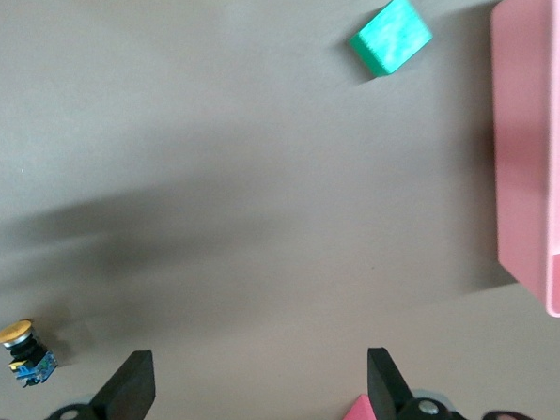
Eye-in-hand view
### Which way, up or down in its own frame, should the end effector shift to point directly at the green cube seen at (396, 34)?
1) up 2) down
1) up

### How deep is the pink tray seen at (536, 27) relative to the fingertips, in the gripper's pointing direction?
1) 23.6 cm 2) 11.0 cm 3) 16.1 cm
3) 16.1 cm

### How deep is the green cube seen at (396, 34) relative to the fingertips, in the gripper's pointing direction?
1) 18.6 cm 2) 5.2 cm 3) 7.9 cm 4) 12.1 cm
1) 18.6 cm

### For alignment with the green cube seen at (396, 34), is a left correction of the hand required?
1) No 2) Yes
1) No

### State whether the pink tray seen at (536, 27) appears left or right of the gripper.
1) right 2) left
1) right

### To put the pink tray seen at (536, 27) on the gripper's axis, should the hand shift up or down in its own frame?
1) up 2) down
1) up

